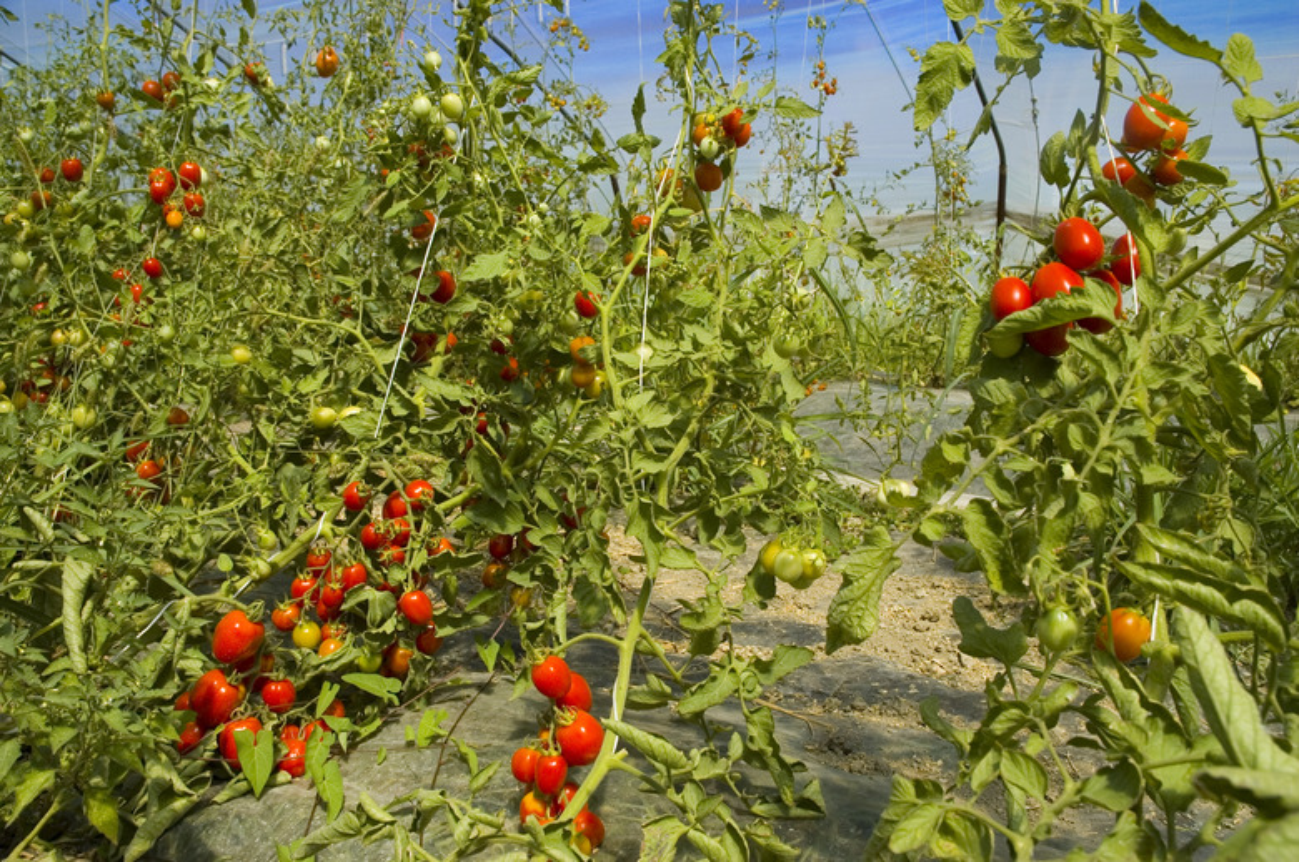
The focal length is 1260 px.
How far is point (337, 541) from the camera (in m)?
1.49
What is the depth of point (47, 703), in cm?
126.8
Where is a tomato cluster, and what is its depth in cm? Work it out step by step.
Position in the image: (560, 753)
Edges: (558, 656), (577, 847)
Span in pixels = √((577 - 558)² + (847 - 656)²) = 192 px
True span ≈ 19.0 cm
Distance = focal length · true span / span in pixels = 1260 · 19.0 / 192 = 124.7 cm
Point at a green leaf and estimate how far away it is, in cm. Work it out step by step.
Position in the image: (861, 591)
Edges: (830, 653), (885, 528)
Span in pixels = √((885 - 830)² + (653 - 528)²) = 137 px
True span ≈ 10.5 cm
Distance = focal length · true span / span in pixels = 1260 · 10.5 / 137 = 96.6 cm
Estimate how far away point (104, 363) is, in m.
1.89
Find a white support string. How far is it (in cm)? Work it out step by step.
Position in the image: (407, 326)
Edges: (375, 438), (437, 218)
Span in pixels = √((437 - 375)² + (438 - 218)²) = 229 px
True span ≈ 26.9 cm
Distance = focal length · true span / span in pixels = 1260 · 26.9 / 229 = 148.0 cm
